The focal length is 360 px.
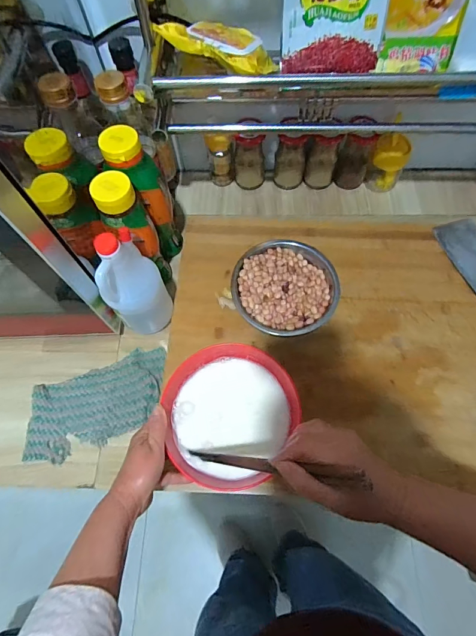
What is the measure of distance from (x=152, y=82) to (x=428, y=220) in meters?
0.52

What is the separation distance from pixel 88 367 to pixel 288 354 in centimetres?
31.5

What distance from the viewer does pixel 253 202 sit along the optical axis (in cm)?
69.0

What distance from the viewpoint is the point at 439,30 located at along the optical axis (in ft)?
1.37

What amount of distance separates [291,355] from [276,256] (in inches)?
6.40

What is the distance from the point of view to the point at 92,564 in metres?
0.32

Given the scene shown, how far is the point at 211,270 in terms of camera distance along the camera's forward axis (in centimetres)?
60.5

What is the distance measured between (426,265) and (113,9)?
619mm

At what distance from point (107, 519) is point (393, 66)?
591mm

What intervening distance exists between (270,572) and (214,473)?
2.345 ft

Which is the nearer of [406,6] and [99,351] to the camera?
[406,6]

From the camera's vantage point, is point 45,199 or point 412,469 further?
point 412,469

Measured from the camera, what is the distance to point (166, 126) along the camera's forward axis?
0.51 meters

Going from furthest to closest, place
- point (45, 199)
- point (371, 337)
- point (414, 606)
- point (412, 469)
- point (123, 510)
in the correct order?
point (414, 606), point (371, 337), point (412, 469), point (45, 199), point (123, 510)

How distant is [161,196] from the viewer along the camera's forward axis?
521 millimetres

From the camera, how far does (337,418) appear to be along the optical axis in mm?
517

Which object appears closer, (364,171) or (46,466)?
(46,466)

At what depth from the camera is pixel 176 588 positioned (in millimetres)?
1005

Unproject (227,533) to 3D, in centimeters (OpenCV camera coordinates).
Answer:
(-3.0, 61.3, 104.8)

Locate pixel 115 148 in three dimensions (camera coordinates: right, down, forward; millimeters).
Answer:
(-156, -216, 441)

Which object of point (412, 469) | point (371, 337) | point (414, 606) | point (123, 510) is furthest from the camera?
point (414, 606)

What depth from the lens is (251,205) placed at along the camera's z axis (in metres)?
0.69

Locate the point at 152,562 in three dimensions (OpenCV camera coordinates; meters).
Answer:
(-0.241, 0.685, 1.036)
